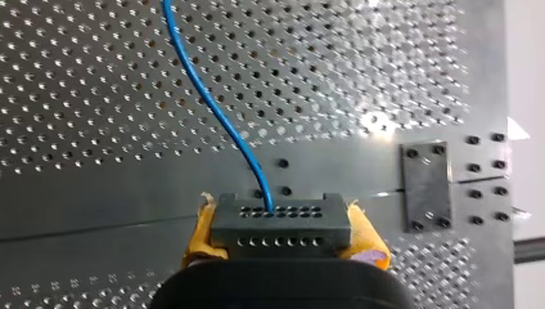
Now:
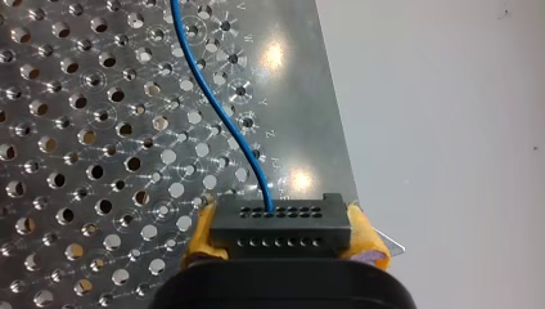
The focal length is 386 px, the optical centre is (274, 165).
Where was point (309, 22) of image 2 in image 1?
out of view
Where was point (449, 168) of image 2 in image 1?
out of view
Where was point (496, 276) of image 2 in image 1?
out of view
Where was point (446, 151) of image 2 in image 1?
out of view
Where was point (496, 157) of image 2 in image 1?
out of view
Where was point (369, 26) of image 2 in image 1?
out of view
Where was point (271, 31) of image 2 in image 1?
out of view
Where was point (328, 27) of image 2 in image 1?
out of view
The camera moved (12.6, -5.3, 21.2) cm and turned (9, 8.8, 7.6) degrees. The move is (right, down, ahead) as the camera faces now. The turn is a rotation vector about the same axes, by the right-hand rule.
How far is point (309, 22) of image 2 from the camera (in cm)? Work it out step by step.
Same point in image 1: out of view, so can't triangulate
Depth ≈ 25.1 cm
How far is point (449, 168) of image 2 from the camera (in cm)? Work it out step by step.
Same point in image 1: out of view, so can't triangulate
Depth ≈ 29.5 cm
